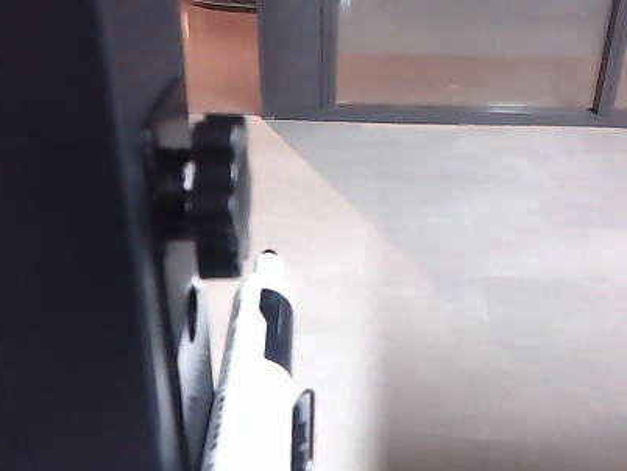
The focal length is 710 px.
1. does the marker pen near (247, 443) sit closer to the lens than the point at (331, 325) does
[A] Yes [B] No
[A]
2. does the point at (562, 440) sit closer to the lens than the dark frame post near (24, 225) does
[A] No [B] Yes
[A]
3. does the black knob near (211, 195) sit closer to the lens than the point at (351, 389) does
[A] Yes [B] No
[A]
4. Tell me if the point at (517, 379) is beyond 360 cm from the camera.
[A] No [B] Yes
[A]
